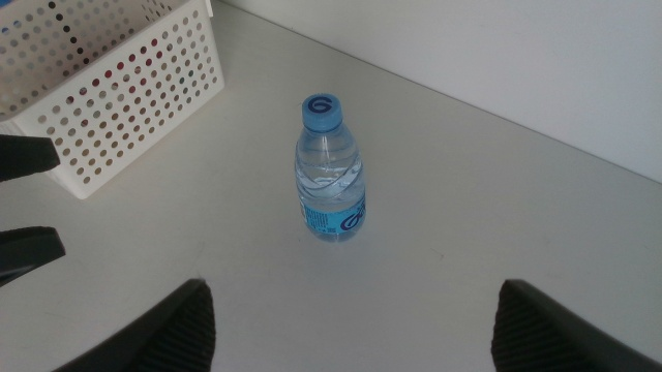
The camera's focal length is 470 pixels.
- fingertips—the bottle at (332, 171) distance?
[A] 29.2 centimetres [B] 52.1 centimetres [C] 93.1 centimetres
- [A]
